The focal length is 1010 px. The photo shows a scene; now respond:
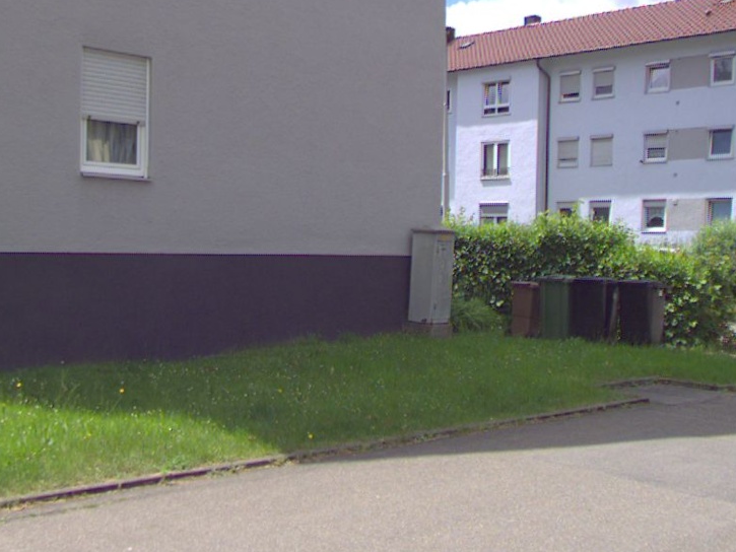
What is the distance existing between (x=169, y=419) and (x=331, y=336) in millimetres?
7295

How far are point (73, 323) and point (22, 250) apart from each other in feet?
3.37

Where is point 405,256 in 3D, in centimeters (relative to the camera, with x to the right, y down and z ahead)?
(52, -29, 1527)

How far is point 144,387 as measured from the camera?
30.1 ft

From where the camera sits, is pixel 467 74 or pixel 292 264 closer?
pixel 292 264

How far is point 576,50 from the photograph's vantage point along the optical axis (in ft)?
142

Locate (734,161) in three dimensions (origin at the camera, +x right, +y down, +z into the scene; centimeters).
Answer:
(1309, -402, 3931)

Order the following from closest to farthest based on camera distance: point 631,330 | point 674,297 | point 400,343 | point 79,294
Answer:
point 79,294 → point 400,343 → point 631,330 → point 674,297

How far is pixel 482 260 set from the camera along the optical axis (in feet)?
62.7

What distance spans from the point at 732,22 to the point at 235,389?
110ft

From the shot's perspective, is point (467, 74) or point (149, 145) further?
point (467, 74)

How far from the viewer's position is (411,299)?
50.5 feet

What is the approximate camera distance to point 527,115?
44.2m

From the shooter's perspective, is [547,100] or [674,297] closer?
[674,297]

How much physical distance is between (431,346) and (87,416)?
6820mm

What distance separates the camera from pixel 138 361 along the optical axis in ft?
34.6

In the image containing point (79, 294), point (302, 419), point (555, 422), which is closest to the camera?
point (302, 419)

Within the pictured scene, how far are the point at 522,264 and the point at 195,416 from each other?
12.2 metres

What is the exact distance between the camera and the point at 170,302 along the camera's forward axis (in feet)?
39.3

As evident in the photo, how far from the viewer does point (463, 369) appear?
10.9 meters

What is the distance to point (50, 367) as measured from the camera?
9.99m

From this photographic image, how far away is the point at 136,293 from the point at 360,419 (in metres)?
4.92

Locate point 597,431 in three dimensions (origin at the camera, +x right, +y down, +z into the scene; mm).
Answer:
(1732, 1160, 8202)
